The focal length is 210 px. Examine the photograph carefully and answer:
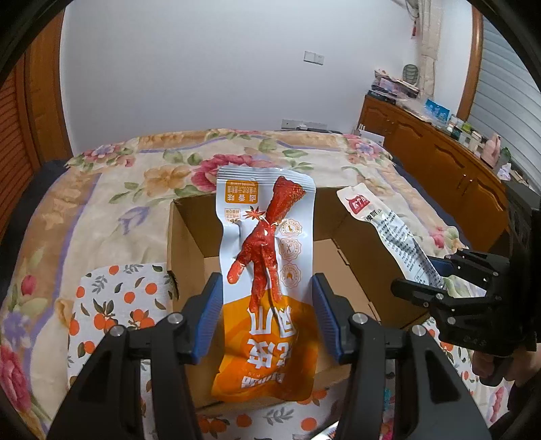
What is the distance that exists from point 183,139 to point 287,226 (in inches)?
27.97

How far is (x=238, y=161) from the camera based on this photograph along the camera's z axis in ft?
2.099

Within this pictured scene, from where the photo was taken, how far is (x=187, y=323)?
0.248ft

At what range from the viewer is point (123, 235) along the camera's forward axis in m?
0.363

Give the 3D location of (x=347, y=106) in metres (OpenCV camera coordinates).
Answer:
(0.705, -1.063, 1.561)

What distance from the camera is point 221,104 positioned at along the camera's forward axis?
131.4 centimetres

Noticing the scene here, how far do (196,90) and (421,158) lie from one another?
165.4cm

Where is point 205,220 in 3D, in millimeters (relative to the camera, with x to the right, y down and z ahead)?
(-88, -6, 279)

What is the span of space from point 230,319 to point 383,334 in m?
0.086

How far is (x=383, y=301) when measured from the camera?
0.285 meters

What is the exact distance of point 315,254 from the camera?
37.3 cm

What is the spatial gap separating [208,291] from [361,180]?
697 mm

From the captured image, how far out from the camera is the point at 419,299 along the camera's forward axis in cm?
12.8

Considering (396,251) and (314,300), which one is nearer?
(314,300)

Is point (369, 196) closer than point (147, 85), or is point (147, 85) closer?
point (369, 196)

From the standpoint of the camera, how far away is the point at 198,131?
724 mm

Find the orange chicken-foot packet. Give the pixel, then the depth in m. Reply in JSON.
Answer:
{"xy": [267, 270], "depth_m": 0.122}

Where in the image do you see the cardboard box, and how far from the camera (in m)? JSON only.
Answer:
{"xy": [189, 243], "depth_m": 0.268}

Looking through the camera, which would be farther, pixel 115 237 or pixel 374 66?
pixel 374 66
